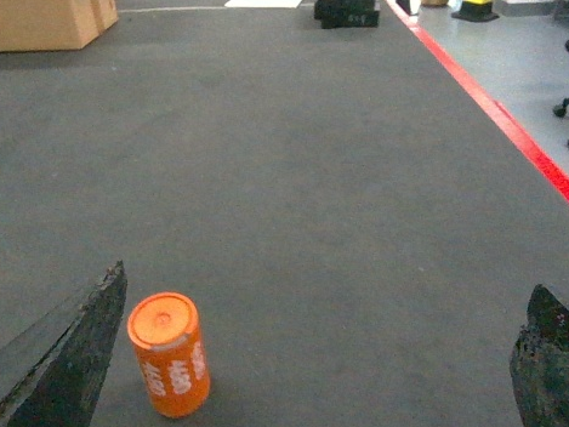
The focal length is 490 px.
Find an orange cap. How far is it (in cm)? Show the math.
Position in the image: (163, 318)
Endpoints: (130, 337), (193, 306)
Apparent size = √((193 - 130)² + (337 - 306)²) = 70 px
Actual size ≈ 4.4 cm
Distance = focal length · actual size / apparent size = 490 · 4.4 / 70 = 30.8 cm
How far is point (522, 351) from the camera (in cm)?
9.6
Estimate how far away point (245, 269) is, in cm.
47.6
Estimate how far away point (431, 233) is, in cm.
51.6
